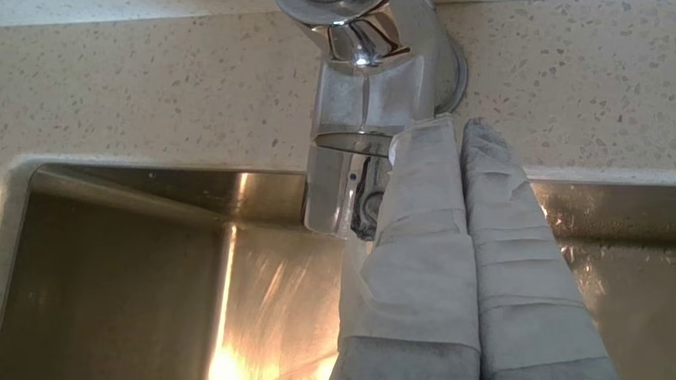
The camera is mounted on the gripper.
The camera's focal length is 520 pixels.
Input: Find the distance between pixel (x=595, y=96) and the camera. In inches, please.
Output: 9.0 inches.
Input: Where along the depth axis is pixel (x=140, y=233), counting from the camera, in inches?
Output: 17.4 inches.
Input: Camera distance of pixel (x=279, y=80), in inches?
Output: 11.4 inches.
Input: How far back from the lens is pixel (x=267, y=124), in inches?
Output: 11.3 inches.
